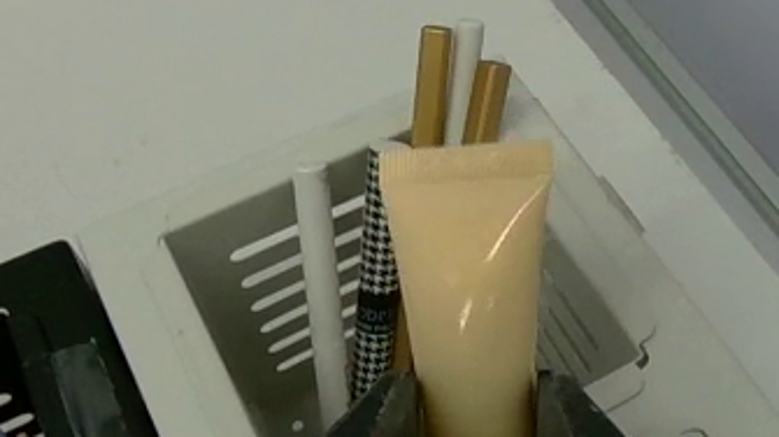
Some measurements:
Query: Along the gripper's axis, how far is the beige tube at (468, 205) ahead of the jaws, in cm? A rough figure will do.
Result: roughly 1 cm
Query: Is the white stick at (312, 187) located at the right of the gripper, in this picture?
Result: no
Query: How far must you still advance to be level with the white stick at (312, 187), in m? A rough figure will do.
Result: roughly 0.06 m
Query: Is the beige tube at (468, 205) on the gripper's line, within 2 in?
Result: yes
